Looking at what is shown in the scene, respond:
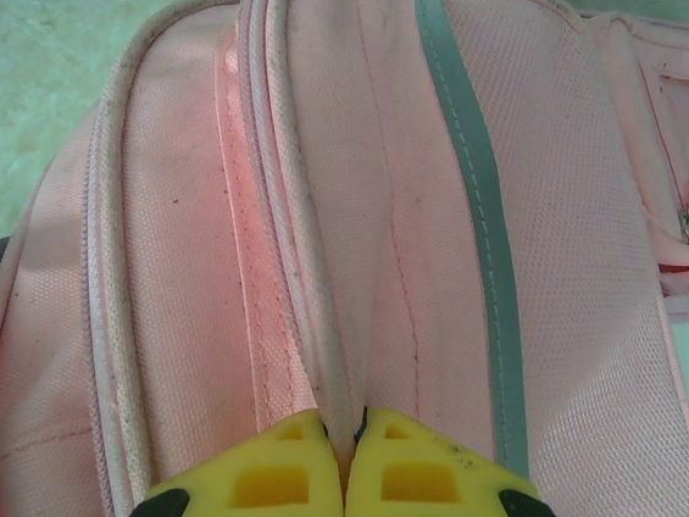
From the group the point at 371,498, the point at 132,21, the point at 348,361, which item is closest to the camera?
the point at 371,498

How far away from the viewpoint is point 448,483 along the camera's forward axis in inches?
2.64

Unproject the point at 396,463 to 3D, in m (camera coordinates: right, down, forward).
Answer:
(0.008, 0.030, 0.071)

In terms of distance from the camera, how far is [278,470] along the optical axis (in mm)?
71

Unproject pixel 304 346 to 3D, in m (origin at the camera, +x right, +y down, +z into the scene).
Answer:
(-0.007, 0.015, 0.082)

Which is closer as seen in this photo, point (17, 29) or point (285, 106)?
point (285, 106)

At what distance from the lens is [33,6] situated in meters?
0.546

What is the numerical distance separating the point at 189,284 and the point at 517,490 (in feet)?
0.242

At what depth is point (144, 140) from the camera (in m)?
0.108

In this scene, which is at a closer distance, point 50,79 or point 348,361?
point 348,361

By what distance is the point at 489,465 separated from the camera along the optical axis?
2.70 inches

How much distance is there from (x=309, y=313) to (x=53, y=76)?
22.46 inches

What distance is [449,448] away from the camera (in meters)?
0.074

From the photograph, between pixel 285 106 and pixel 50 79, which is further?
pixel 50 79

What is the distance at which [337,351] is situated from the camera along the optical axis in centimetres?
8.1

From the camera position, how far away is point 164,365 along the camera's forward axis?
9.9 cm

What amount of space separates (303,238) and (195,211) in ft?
0.119

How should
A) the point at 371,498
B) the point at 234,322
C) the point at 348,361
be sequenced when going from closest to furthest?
the point at 371,498
the point at 348,361
the point at 234,322

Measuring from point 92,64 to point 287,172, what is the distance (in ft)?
1.725

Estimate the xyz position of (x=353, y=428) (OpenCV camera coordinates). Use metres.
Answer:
(0.001, 0.028, 0.080)

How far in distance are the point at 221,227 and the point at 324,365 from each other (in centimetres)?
4.4

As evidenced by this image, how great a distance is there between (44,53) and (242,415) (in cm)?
58.6

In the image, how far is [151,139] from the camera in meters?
0.108
